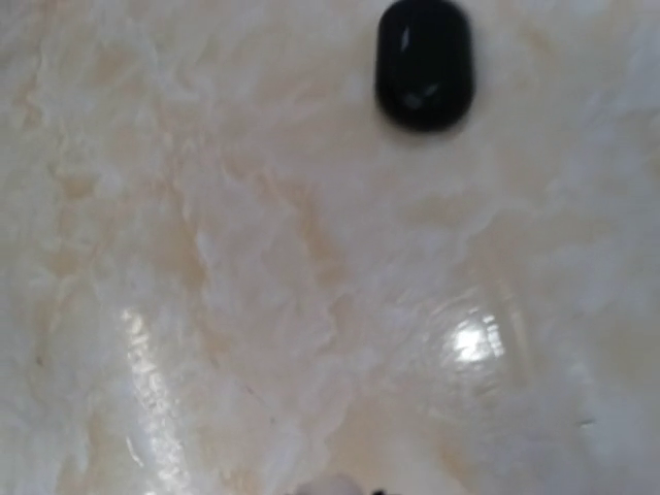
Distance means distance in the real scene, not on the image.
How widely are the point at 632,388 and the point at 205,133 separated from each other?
198mm

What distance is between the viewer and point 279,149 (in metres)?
0.217

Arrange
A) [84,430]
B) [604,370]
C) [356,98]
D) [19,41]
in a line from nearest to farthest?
[604,370]
[84,430]
[356,98]
[19,41]

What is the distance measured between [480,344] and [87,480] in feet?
0.511

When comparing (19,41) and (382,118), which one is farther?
(19,41)

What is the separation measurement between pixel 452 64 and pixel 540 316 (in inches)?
3.89

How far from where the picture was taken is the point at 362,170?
0.681 feet

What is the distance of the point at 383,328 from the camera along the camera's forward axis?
0.185 metres

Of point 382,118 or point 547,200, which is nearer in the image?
point 547,200

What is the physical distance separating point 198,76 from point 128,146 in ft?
0.154

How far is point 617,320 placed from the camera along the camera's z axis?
17.2cm

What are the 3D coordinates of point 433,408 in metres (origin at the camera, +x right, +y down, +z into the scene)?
(0.037, 0.055, 0.173)

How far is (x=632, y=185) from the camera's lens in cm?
18.7

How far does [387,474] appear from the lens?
0.168m

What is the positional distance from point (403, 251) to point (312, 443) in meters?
0.077

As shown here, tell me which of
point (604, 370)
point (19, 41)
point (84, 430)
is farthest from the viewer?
point (19, 41)

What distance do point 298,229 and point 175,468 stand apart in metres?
0.101

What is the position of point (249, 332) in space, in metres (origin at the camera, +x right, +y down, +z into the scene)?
(-0.028, 0.031, 0.192)

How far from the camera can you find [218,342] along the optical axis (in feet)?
0.633

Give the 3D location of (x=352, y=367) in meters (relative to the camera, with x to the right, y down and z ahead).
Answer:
(0.010, 0.042, 0.182)

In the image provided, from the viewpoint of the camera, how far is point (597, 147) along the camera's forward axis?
19.5cm

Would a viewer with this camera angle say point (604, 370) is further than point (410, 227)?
No

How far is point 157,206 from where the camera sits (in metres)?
0.218
